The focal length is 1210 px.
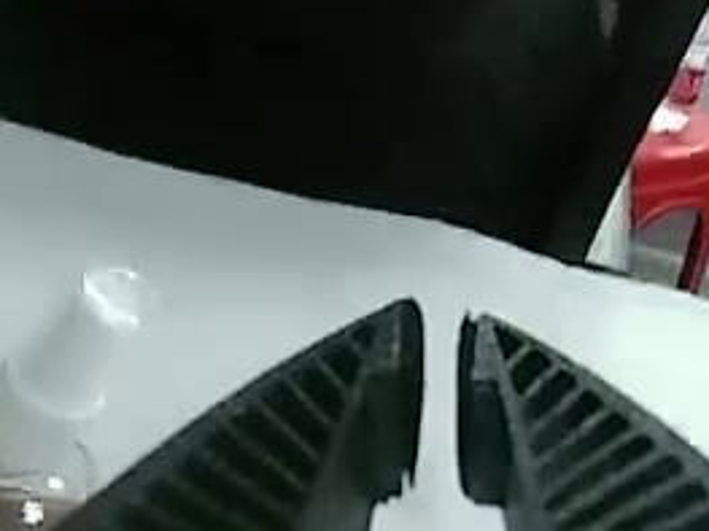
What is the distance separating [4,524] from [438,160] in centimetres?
42.1

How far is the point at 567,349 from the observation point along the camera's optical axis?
51.0 cm

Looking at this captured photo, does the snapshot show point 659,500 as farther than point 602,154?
No

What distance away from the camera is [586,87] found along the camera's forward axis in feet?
2.02

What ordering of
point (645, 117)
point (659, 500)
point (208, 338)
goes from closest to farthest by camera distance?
point (659, 500) < point (208, 338) < point (645, 117)

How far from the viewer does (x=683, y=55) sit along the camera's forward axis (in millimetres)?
591

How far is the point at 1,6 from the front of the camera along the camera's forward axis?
0.64m

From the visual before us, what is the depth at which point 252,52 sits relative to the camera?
0.62m

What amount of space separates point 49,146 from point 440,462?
236mm

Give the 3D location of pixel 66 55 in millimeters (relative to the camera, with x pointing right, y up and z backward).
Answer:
(-150, 111, -652)

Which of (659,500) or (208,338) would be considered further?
(208,338)

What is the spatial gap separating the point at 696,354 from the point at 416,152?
0.20m

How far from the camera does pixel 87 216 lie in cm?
51.9

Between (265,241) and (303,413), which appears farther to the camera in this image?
(265,241)

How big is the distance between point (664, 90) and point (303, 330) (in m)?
0.24

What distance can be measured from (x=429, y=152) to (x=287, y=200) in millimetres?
122

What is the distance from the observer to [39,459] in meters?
0.26

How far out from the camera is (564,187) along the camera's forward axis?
0.67 meters

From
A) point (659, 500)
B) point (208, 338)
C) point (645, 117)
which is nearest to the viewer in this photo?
point (659, 500)

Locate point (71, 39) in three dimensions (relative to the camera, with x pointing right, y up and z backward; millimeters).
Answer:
(-146, 118, -643)

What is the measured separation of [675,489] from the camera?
4.00 inches

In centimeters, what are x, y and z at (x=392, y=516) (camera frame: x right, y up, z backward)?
(1.3, -8.3, -41.8)

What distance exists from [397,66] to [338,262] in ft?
0.43
